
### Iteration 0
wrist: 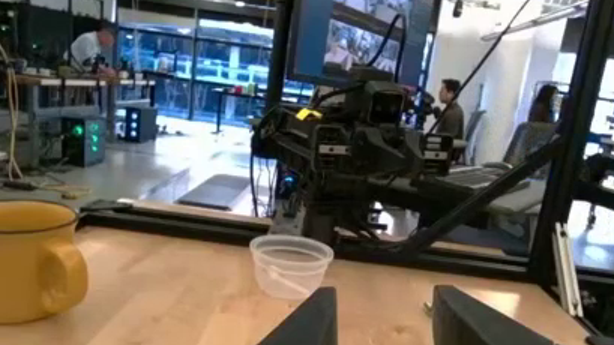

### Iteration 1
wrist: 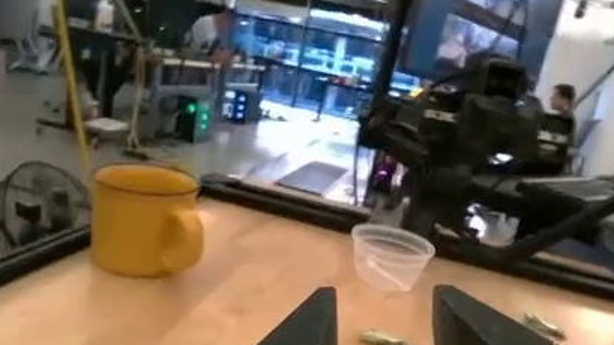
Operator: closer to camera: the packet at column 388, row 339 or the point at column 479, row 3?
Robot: The packet at column 388, row 339
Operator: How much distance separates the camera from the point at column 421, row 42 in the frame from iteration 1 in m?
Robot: 1.27 metres
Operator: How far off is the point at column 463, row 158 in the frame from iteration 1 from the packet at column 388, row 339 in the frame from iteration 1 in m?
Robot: 0.34 metres
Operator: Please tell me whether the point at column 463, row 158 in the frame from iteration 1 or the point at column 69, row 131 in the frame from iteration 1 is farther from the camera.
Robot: The point at column 69, row 131 in the frame from iteration 1
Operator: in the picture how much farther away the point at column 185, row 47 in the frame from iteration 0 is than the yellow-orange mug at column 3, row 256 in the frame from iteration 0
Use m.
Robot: 5.31 metres
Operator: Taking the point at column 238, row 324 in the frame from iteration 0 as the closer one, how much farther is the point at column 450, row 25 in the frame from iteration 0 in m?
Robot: 5.12 metres
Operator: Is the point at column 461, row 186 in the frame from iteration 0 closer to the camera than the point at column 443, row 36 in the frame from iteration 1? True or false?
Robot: True
